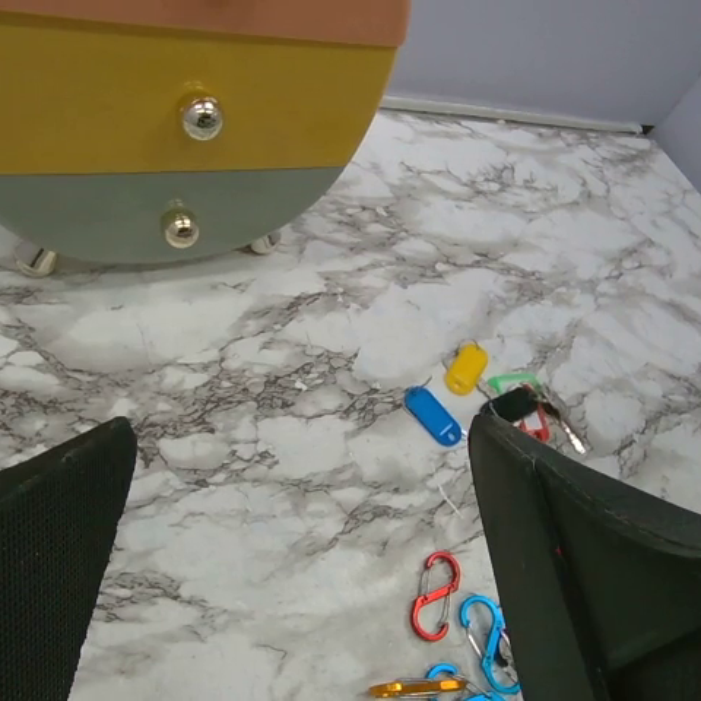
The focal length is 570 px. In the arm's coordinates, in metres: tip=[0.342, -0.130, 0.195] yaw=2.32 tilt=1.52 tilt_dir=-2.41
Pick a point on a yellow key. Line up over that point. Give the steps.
Yellow key: at (468, 365)
Spot straight below the gripper: (198, 598)
Offset right in the image: about 0.175 m
Offset up in the image: about 0.175 m
Image right, in the arm's axes = (cos(yaw), sin(yaw)) = (cos(2.32), sin(2.32)) = (-0.681, 0.732)
Image up, in the arm's axes = (-sin(yaw), cos(yaw)) = (-0.732, -0.681)
Move = offset right * image right + offset up * image up = 0.175 * (-0.681, 0.732) + 0.175 * (-0.732, -0.681) = (-0.247, 0.009) m
Goal = tip + move = (0.342, -0.130) + (-0.247, 0.009) = (0.095, -0.121) m
Length of the move = sqrt((-0.247)^2 + 0.009^2) = 0.247 m
Lined up before the move (within 0.02 m)? 0.247 >= 0.02, so no
